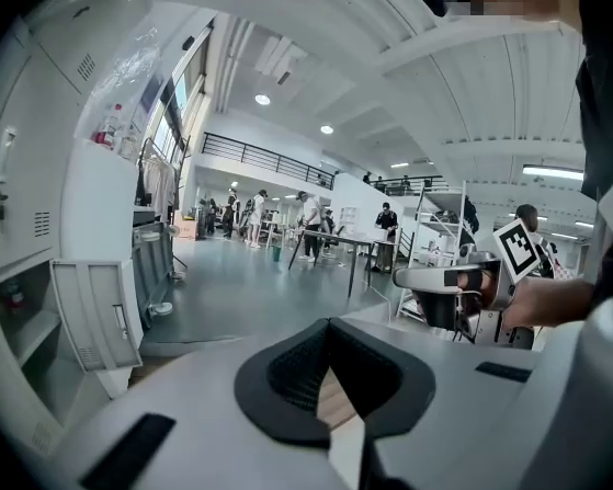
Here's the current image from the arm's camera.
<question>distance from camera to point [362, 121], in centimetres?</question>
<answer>459.1 centimetres</answer>
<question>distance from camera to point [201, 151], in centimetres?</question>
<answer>494.1 centimetres</answer>
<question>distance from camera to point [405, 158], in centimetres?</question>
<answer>576.2 centimetres</answer>
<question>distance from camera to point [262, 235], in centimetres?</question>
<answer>488.3 centimetres</answer>
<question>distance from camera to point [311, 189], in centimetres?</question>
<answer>659.4 centimetres</answer>
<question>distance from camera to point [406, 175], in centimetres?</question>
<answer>606.9 centimetres</answer>
